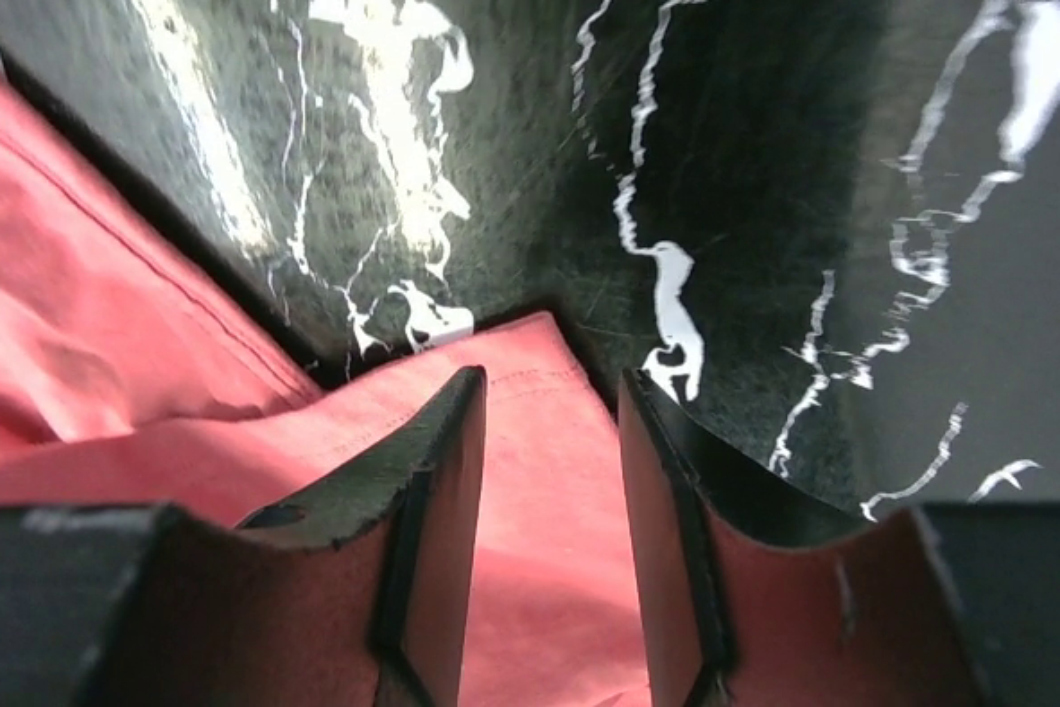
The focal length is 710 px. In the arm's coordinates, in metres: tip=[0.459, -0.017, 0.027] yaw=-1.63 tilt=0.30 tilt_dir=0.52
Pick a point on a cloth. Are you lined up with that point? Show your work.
Cloth: at (130, 384)
Spot straight below the gripper: (560, 330)
Offset right in the picture: about -0.118 m
Offset up in the picture: about -0.030 m
Picture right, in the arm's axes = (cos(yaw), sin(yaw)) = (cos(-1.63), sin(-1.63)) = (-0.059, -0.998)
Picture up, in the arm's axes = (-sin(yaw), cos(yaw)) = (0.998, -0.059)
Move = offset right * picture right + offset up * picture up = -0.118 * (-0.059, -0.998) + (-0.030) * (0.998, -0.059) = (-0.023, 0.120) m
Goal = tip + move = (0.459, -0.017) + (-0.023, 0.120) = (0.436, 0.103) m
Length of the move = sqrt((-0.023)^2 + 0.120^2) = 0.122 m
Lined up (within 0.02 m)? 0.122 >= 0.02, so no
